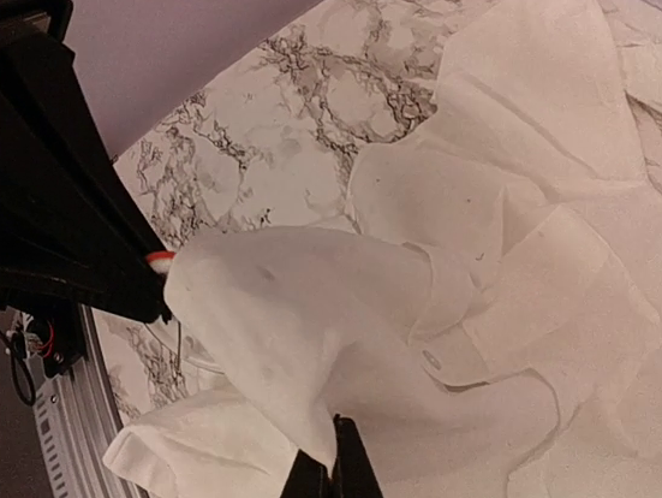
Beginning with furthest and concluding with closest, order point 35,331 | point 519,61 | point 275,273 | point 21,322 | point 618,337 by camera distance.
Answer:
point 21,322 > point 35,331 > point 519,61 > point 618,337 > point 275,273

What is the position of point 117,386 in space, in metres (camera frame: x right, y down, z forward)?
(-0.200, 0.132, 0.341)

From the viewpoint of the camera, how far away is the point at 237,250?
10.2 cm

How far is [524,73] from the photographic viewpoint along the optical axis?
0.322 m

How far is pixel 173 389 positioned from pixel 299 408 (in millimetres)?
285

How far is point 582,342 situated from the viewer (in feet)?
0.697

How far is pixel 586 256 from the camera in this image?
0.709ft

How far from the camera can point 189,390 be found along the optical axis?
315 mm

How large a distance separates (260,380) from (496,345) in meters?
0.190

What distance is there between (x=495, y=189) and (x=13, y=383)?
21.79 inches

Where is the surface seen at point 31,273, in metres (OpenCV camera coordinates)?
(-0.083, 0.008, 0.094)

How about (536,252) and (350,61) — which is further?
(350,61)

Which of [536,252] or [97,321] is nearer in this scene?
[536,252]

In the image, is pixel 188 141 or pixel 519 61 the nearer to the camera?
pixel 519 61

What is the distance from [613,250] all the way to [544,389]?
0.342 ft

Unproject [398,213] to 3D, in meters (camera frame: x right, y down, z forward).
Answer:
(0.046, -0.024, 0.282)

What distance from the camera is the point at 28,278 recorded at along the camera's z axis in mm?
95

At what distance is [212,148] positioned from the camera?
43.3 cm

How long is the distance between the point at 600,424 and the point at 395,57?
0.376 meters

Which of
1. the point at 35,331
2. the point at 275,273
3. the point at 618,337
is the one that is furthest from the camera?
the point at 35,331

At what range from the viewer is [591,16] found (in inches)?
10.94

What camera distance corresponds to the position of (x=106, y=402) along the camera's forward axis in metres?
0.337

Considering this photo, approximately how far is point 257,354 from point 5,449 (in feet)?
1.723
